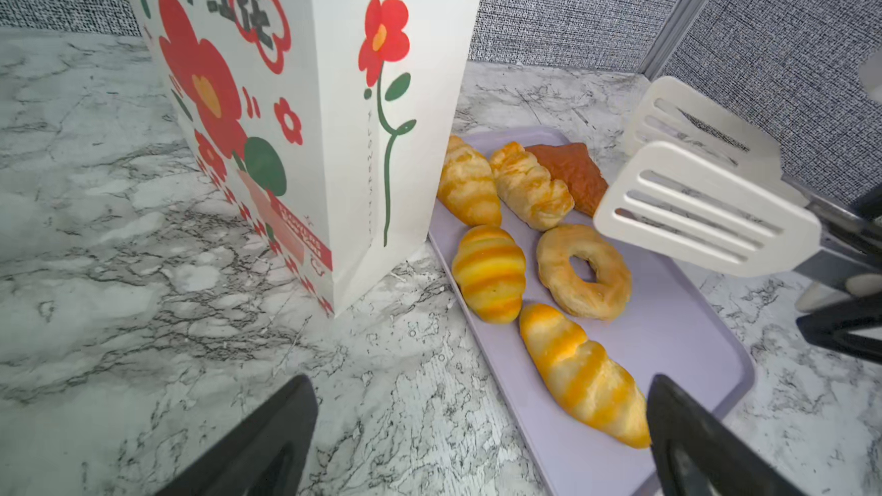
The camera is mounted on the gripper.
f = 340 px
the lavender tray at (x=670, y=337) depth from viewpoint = 35.3 cm.
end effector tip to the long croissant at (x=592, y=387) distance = 20.9 cm.
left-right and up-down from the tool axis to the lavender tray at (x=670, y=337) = Right: 20.3 cm, down: 18.9 cm.
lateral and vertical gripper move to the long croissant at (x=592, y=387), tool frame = Right: 9.1 cm, down: 15.1 cm.
